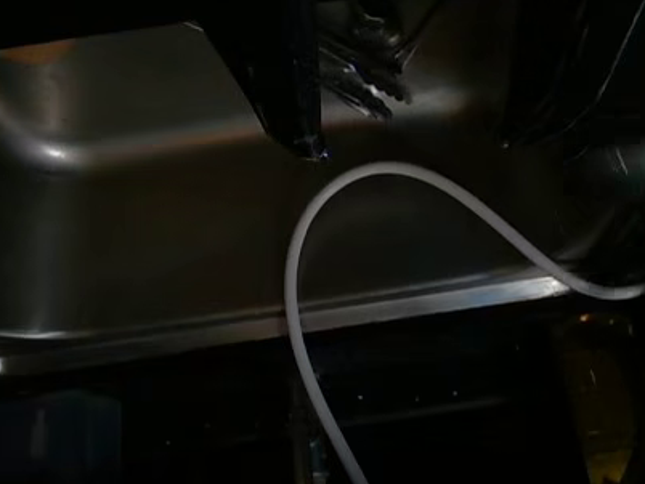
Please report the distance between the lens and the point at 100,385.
~22.6 in
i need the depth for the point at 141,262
~22.2 in
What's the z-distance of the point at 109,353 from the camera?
~21.4 in
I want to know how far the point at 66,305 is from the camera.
~21.3 in
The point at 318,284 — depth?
~21.5 in
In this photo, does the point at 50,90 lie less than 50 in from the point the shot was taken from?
Yes
